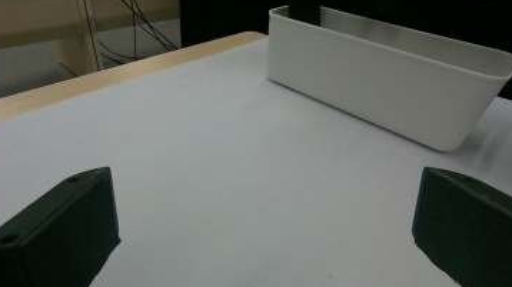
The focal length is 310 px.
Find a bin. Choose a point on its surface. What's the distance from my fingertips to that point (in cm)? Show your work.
Where the fingertips would meet: pixel (266, 176), depth ≈ 11.4 cm
Bin: pixel (396, 92), depth ≈ 34.1 cm
Ahead = object depth − fingertip depth = 34.1 − 11.4 = 22.7 cm
Right of the fingertips ≈ 16.3 cm
Down from the fingertips ≈ -7.8 cm
Total distance = √(ahead² + right² + down²) = √(22.7² + 16.3² + (-7.8)²) = 29.0 cm
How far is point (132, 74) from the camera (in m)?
0.486
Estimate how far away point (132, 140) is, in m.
0.323
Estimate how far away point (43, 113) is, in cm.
35.0
